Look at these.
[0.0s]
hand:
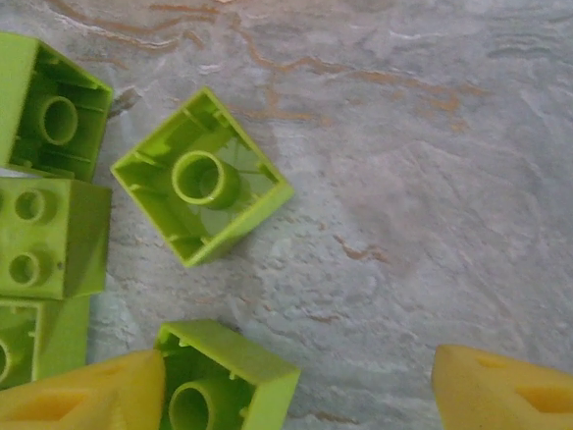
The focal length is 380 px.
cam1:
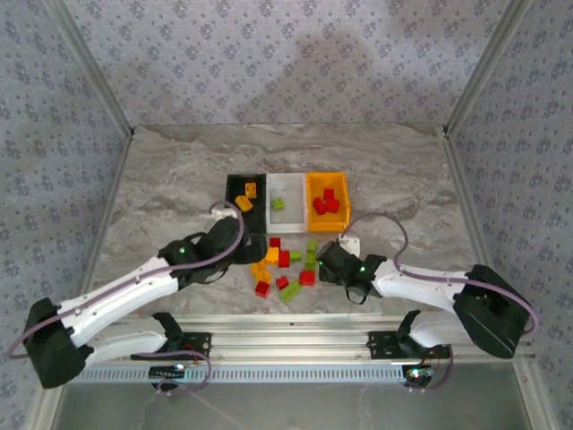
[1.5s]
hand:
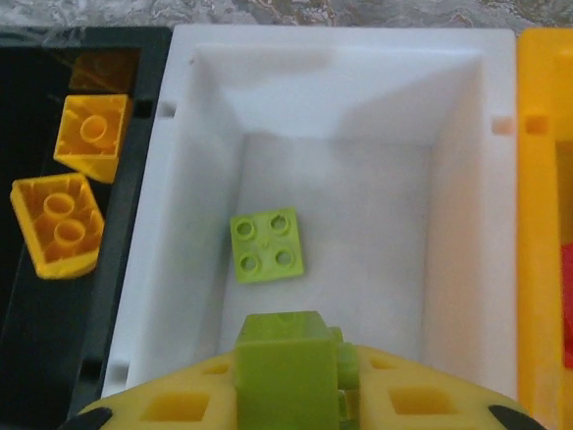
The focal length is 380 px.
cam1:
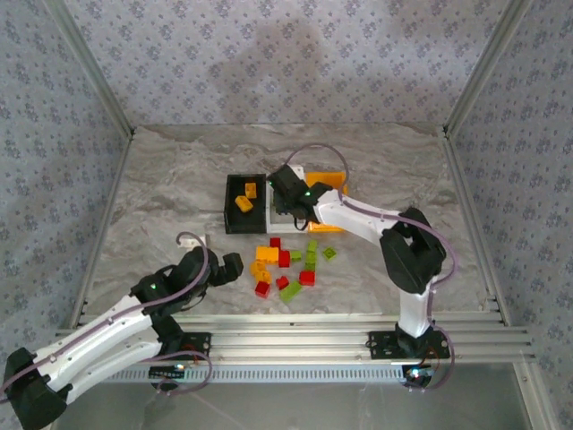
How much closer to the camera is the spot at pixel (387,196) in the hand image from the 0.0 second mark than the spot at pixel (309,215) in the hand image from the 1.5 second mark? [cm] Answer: 9.0cm.
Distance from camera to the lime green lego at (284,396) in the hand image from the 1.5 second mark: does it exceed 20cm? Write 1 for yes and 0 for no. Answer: 0
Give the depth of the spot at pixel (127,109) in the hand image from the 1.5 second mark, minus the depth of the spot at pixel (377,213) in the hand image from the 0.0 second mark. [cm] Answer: 6.9cm.
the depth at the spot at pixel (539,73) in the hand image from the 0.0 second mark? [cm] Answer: 10.5cm.
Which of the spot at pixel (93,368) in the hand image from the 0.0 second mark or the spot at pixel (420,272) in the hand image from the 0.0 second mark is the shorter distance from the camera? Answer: The spot at pixel (93,368) in the hand image from the 0.0 second mark.
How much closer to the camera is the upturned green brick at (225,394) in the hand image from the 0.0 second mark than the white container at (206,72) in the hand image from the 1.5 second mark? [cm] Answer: 5.3cm.
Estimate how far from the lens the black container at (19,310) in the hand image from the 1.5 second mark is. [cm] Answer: 21.0cm.
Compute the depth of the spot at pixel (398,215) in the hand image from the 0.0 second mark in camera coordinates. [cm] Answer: 10.8cm.
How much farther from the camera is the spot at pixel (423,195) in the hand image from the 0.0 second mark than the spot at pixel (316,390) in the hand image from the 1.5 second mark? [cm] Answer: 3.8cm.
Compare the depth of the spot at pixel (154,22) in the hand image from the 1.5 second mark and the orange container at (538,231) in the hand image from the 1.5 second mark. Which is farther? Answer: The spot at pixel (154,22) in the hand image from the 1.5 second mark.
